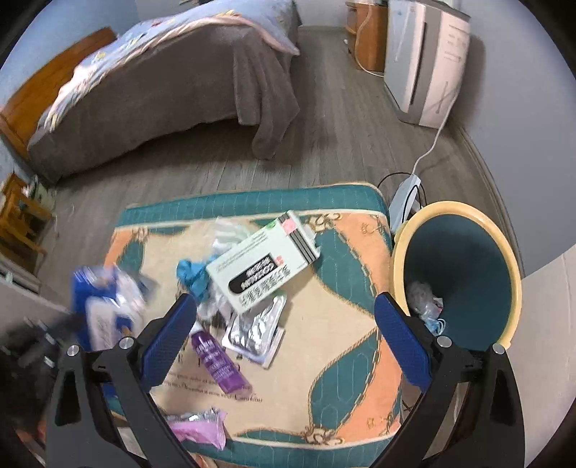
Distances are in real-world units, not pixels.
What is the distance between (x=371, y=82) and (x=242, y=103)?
0.92m

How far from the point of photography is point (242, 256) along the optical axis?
259 millimetres

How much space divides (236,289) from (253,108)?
1.809 feet

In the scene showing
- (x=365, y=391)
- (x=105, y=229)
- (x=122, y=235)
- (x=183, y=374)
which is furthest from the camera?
(x=105, y=229)

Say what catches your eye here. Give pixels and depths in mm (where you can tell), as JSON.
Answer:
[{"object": "pink wrapper", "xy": [202, 428]}, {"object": "yellow-rimmed bin", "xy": [503, 252]}, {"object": "white carton", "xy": [263, 262], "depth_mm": 264}, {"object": "foil blister sheet", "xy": [255, 329], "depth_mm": 253}, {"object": "teal crumpled scrap", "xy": [193, 274], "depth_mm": 248}, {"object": "purple tube", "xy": [216, 360], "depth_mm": 229}]

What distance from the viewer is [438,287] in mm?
422

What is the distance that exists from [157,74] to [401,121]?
0.98m

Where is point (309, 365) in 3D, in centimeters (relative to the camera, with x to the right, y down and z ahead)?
(3.0, 15.9, 23.5)

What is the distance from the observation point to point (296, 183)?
0.67 m

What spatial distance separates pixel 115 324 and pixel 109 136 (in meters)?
1.02

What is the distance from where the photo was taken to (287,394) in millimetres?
221

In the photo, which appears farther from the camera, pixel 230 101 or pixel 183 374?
pixel 230 101

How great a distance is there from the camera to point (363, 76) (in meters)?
1.04

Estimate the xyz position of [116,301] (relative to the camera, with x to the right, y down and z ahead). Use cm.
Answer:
(-16.1, 6.2, 15.8)

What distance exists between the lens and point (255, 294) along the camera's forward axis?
0.26m

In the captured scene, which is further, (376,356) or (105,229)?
(105,229)

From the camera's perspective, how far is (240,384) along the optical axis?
0.717ft

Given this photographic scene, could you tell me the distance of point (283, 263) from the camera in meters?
0.27
